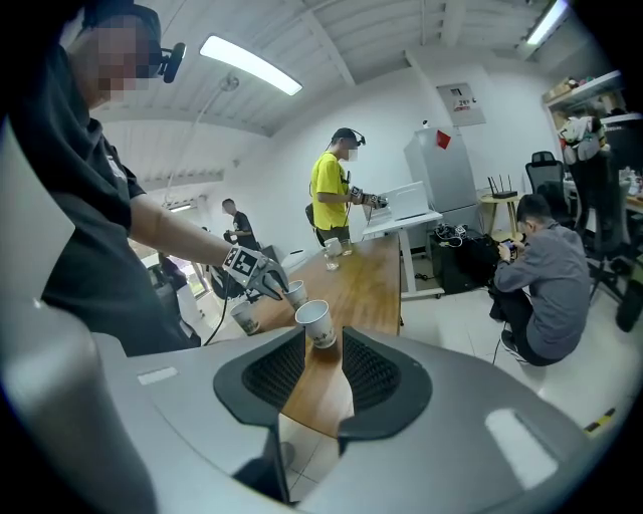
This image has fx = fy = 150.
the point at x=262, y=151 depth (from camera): 2.56 m
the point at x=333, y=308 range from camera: 0.43 m
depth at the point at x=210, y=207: 3.98 m
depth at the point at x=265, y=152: 2.54 m
